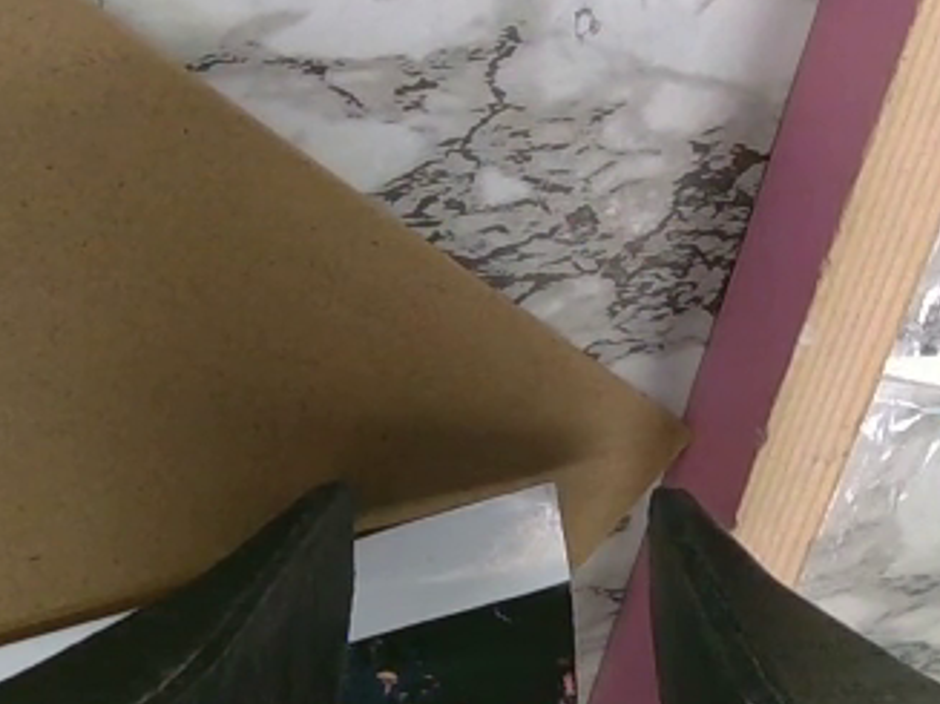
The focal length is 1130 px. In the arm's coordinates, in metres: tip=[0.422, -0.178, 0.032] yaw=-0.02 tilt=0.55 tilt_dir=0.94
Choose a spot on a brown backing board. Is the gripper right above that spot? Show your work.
Brown backing board: pixel (1, 326)
Where the gripper would land: (476, 473)
Offset right in the picture ≈ -0.056 m
Offset up in the picture ≈ 0.030 m
Picture right, in the arm's axes = (cos(yaw), sin(yaw)) = (cos(-0.02), sin(-0.02)) = (1.000, -0.020)
Picture up, in the arm's axes = (-sin(yaw), cos(yaw)) = (0.020, 1.000)
Move = offset right · picture right + offset up · picture up = -0.056 · (1.000, -0.020) + 0.030 · (0.020, 1.000) = (-0.055, 0.031) m
New position = tip + move = (0.422, -0.178) + (-0.055, 0.031) = (0.367, -0.147) m
Distance to move = √((-0.055)² + 0.031²) = 0.063 m
Lined up (within 0.02 m)? 0.063 ≥ 0.02, so no
